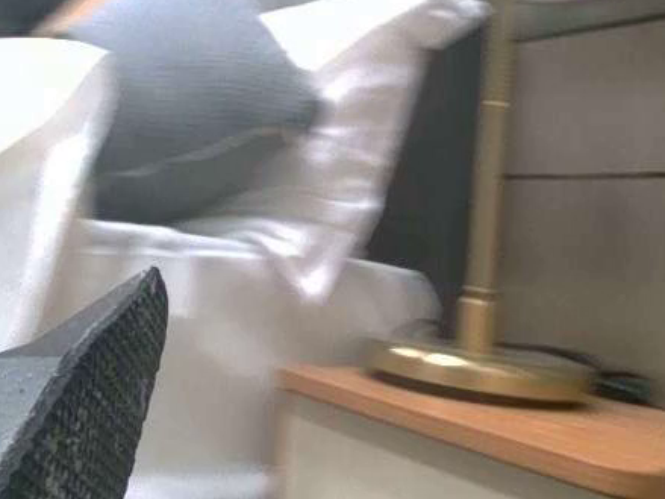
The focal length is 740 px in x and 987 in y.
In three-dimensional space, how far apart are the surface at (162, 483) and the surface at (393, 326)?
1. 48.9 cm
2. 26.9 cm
2
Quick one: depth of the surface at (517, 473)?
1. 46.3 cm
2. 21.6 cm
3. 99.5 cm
1
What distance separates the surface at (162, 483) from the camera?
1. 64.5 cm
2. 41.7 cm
1
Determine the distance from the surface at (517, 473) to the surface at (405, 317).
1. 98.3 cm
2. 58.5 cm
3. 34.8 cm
3
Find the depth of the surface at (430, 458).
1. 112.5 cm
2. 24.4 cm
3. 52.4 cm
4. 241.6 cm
3
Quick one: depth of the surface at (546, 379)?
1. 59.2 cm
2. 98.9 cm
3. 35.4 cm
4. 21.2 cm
1
